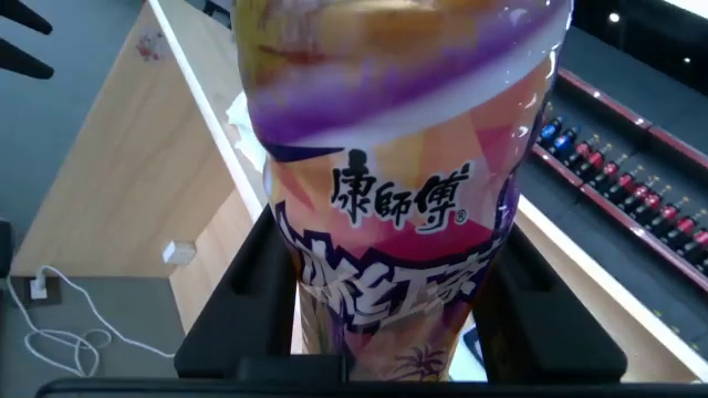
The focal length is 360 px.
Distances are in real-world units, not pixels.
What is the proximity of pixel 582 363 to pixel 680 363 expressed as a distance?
60.4 cm

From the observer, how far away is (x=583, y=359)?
0.065m

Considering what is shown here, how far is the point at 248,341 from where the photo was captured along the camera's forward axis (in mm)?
68

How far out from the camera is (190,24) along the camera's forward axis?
29.98 inches

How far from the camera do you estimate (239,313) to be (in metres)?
0.073

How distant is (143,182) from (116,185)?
6.6 centimetres

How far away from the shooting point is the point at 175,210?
1.137m

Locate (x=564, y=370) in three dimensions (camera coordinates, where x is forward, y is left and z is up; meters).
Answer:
(0.064, -0.038, -0.031)

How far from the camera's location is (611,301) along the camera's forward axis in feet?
1.886

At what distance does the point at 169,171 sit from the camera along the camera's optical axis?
1074 mm

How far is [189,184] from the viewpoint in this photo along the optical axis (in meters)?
1.135

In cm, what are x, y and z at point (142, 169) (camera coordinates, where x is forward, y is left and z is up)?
(101.5, 59.4, 7.9)

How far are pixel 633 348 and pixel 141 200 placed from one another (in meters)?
1.202

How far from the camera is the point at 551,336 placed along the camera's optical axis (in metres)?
0.069

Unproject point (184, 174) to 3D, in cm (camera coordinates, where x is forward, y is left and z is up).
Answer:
(110.4, 51.6, 7.2)
